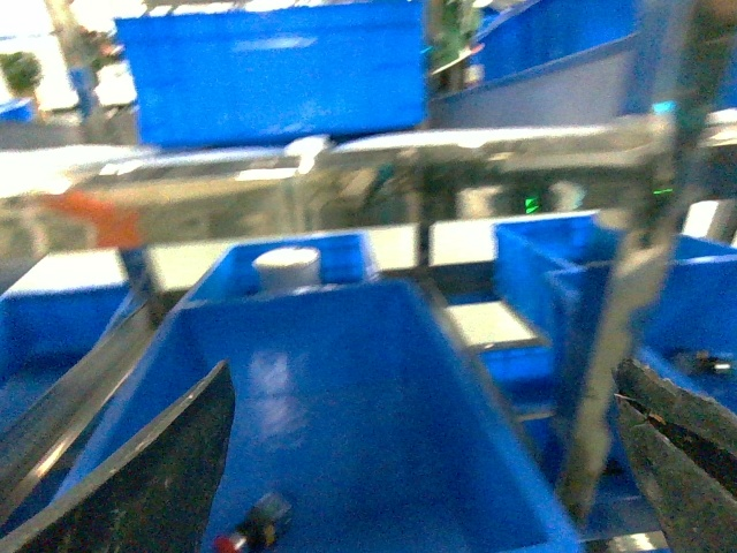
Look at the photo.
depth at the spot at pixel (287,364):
72 cm.
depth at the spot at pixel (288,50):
59 cm.
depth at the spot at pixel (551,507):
31 cm.
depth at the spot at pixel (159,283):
108 cm.
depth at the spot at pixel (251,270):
109 cm.
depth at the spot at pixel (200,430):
8 cm.
